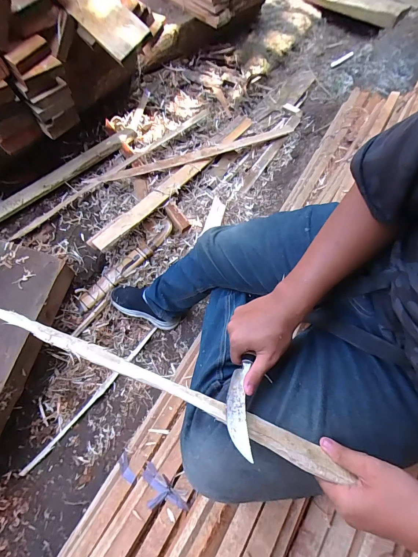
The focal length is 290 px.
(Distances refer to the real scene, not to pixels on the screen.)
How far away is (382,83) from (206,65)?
0.824m

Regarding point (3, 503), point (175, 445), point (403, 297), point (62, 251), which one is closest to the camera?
point (403, 297)

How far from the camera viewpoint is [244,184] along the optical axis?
130.2cm

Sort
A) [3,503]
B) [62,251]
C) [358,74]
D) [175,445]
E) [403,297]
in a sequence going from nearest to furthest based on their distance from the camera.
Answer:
[403,297], [175,445], [3,503], [62,251], [358,74]

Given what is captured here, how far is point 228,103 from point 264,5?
1.939 ft

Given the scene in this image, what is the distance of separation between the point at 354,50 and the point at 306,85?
33.8 cm

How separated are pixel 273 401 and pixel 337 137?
1073 mm

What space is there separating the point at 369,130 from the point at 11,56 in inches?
45.34

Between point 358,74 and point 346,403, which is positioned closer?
point 346,403

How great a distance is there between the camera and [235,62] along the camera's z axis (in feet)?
4.824

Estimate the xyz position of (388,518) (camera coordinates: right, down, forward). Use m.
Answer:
(0.165, 0.221, 0.270)

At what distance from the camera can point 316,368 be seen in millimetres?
384

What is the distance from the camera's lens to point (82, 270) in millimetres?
1054

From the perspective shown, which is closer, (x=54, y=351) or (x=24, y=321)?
(x=24, y=321)

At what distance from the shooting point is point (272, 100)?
148.9 centimetres

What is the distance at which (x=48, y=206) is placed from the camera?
3.767ft

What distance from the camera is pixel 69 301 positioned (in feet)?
3.419

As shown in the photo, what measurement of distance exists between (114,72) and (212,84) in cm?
52.2

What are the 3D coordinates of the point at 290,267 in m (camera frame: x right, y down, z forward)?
(0.140, -0.018, 0.500)

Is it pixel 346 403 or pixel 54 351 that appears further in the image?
pixel 54 351

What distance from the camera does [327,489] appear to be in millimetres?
310

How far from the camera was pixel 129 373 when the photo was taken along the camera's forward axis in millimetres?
376

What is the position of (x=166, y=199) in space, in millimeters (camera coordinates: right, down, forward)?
(-160, -299, 1112)
